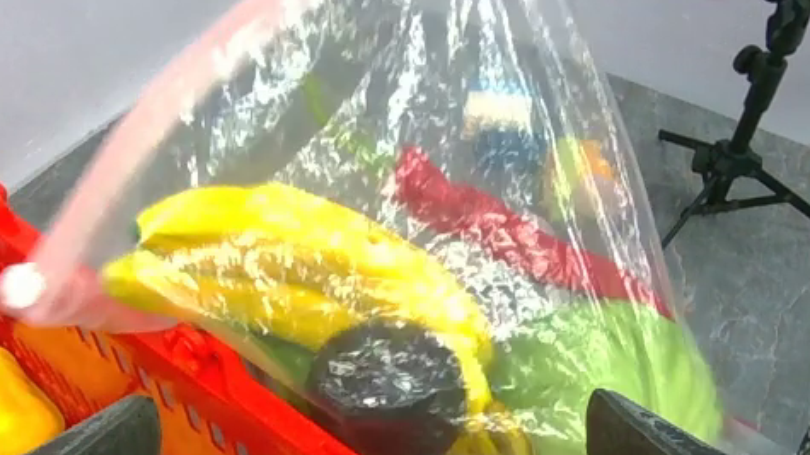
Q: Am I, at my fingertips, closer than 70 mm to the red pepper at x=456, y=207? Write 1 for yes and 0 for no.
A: 0
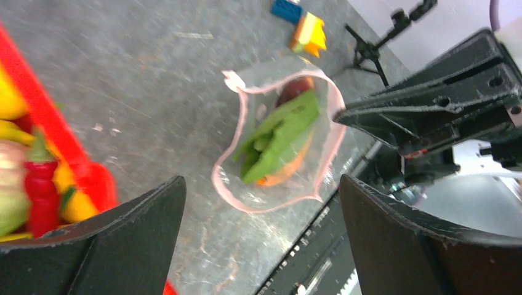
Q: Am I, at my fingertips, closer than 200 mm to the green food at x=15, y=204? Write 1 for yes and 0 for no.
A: 0
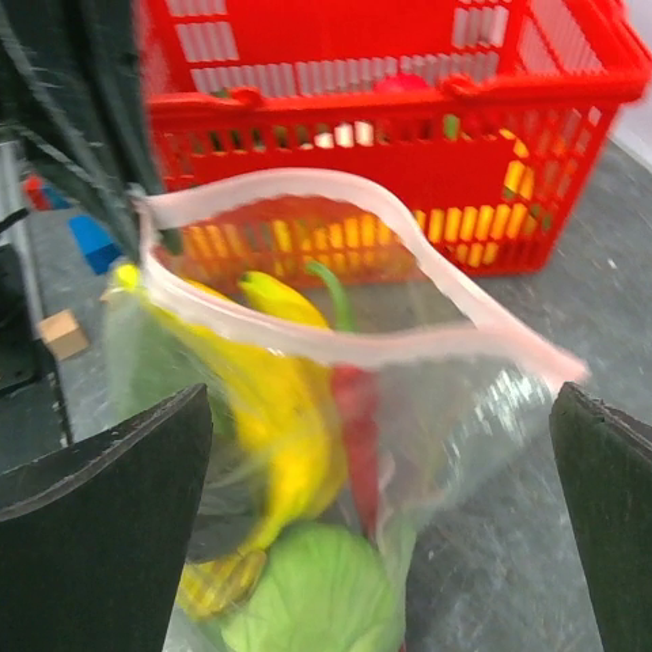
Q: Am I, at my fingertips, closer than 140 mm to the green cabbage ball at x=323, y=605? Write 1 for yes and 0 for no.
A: 0
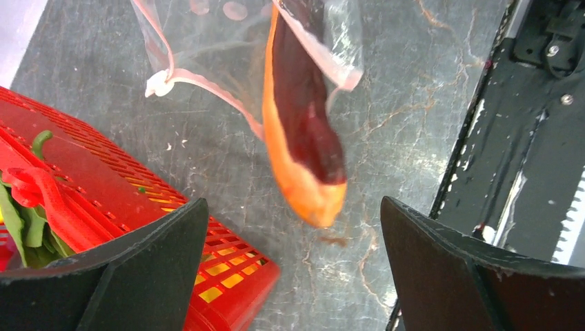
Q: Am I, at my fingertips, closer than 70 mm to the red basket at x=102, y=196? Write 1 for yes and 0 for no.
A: 0
